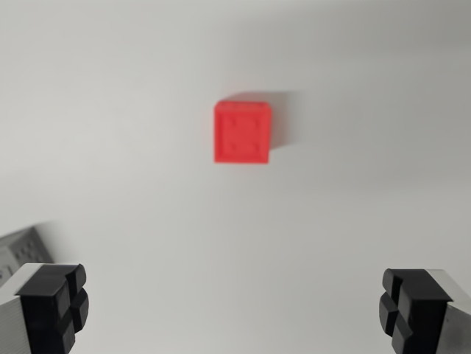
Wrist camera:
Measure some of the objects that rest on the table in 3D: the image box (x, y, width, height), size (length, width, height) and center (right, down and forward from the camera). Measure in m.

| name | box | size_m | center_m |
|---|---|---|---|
| red toy brick | [215, 101, 57, 63] | [0.055, 0.052, 0.052] | [0.008, -0.048, 0.380] |

